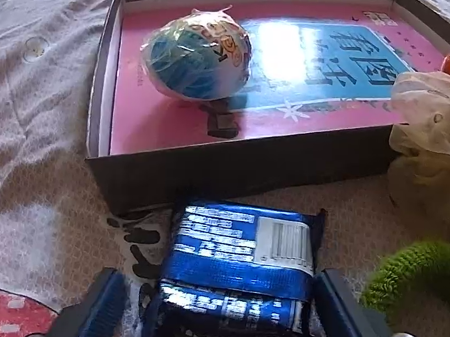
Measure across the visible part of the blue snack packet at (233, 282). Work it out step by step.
Physical span ≈ 5.1 cm
Edges: (160, 274), (312, 292)
Span in pixels = √((312 - 160)² + (292 - 274)²) = 153 px
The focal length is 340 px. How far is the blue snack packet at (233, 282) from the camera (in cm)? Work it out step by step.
Distance from the camera = focal length · physical span / span in pixels = 340 · 5.1 / 153 = 11.3 cm
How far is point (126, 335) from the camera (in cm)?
11.4
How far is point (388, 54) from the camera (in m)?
0.249
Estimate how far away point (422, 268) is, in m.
0.107
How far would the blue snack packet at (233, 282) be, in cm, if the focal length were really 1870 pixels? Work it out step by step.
Distance from the camera = focal length · physical span / span in pixels = 1870 · 5.1 / 153 = 62.3 cm
